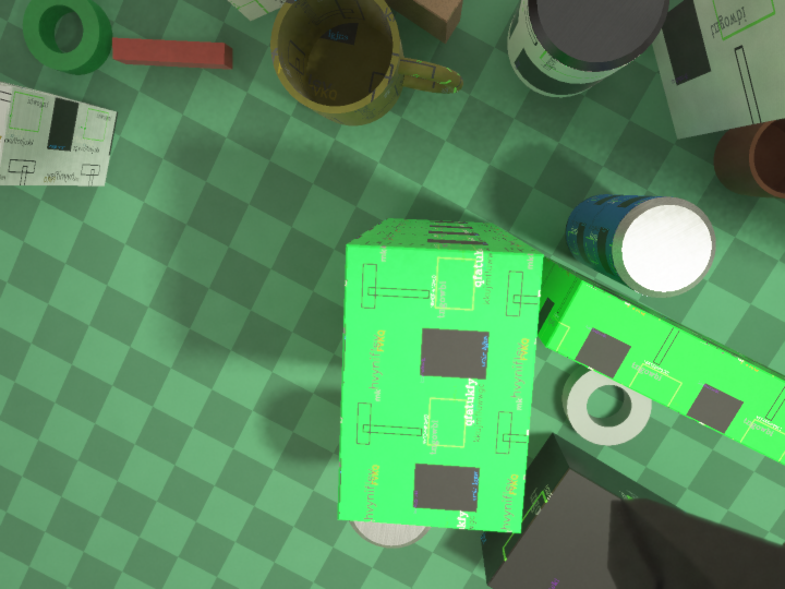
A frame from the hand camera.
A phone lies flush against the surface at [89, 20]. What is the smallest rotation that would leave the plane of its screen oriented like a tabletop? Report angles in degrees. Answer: 0°
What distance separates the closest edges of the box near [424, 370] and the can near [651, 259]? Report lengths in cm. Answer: 5cm
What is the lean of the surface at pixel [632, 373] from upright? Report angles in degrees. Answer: 90°
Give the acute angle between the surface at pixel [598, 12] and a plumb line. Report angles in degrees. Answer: 90°
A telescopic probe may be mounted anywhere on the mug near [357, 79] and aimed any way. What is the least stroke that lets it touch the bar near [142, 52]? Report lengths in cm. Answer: 5cm
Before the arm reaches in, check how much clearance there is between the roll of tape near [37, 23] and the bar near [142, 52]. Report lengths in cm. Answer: 1cm
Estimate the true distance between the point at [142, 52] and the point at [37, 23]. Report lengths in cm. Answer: 8cm
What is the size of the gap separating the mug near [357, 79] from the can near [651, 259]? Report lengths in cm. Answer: 11cm
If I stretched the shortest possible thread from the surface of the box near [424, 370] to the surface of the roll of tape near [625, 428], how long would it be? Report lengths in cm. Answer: 6cm
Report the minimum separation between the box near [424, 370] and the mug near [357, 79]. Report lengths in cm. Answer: 7cm
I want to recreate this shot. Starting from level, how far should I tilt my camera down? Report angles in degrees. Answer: 80°
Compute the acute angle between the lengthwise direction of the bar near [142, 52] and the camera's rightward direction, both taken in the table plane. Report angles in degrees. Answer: 3°
